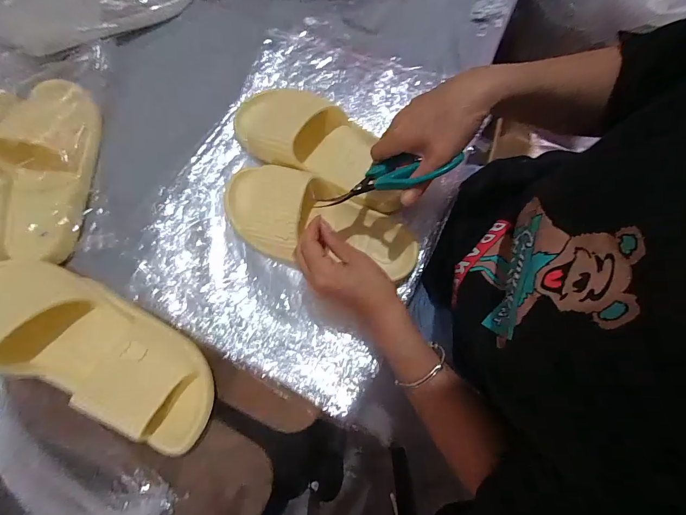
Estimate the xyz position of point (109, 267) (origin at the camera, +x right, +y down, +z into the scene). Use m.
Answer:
(-0.294, 0.012, 0.445)

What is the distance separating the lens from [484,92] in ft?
0.989

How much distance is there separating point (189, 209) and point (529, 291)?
0.390m

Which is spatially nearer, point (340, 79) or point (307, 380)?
point (307, 380)

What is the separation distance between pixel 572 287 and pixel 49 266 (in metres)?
0.536

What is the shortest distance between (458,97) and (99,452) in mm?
527

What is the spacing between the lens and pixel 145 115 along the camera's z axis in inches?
19.70

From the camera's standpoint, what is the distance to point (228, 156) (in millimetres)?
461

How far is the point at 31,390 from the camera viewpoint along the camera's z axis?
413mm

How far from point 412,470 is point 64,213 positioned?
99.1cm

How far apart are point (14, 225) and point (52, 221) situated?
47 mm

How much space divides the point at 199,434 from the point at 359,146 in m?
0.382

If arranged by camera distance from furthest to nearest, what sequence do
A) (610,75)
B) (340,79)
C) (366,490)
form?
(366,490) → (340,79) → (610,75)

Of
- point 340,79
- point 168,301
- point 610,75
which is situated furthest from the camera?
point 340,79

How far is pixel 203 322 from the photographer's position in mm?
418

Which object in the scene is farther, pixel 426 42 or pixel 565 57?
pixel 426 42

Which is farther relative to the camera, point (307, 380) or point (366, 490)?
point (366, 490)

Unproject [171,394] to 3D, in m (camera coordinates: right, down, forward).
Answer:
(-0.184, 0.147, 0.379)

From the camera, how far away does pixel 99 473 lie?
15.58 inches

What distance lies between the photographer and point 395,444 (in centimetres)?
102.9

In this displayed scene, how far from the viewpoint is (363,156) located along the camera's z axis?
1.471 ft

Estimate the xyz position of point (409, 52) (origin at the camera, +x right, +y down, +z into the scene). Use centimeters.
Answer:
(9.0, -27.8, 48.0)

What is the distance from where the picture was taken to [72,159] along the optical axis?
0.472m
